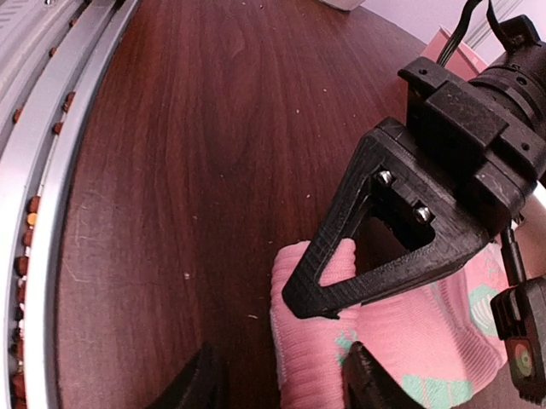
Q1. Tell me the sideways distance I'd have to cover to line up with the pink sock at <431, 334>. Use m. Reply in plain English.
A1. My estimate is 0.084 m right.

Q2. How far should I advance the hand so its fingertips are level with the pink sock at <431, 334>, in m? Reply in plain English.
A2. The pink sock at <431, 334>: 0.031 m.

